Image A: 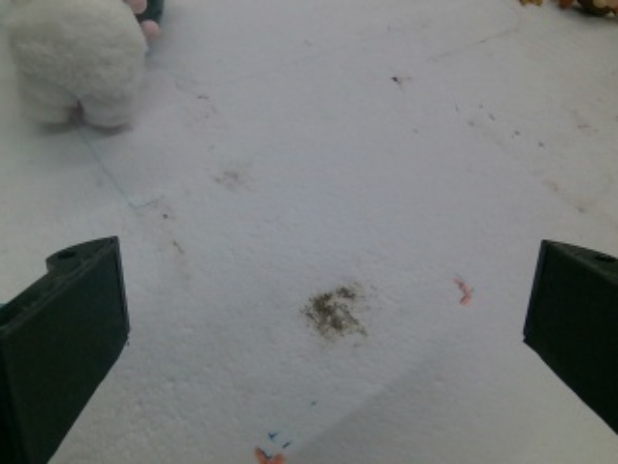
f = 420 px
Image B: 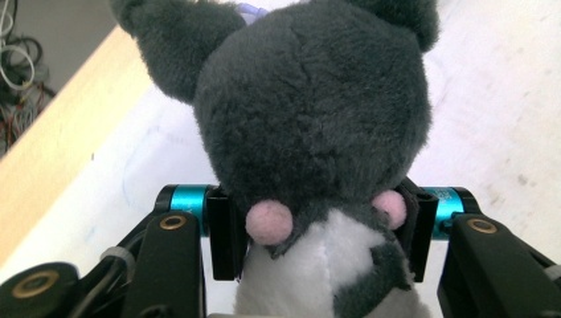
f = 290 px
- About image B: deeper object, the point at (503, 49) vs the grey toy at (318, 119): point at (503, 49)
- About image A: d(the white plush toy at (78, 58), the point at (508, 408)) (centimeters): 20
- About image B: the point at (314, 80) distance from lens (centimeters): 6
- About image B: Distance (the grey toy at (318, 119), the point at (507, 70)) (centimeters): 31
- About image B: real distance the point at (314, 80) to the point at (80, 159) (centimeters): 32
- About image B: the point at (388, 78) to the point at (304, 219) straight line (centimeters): 4
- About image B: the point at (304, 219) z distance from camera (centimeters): 7
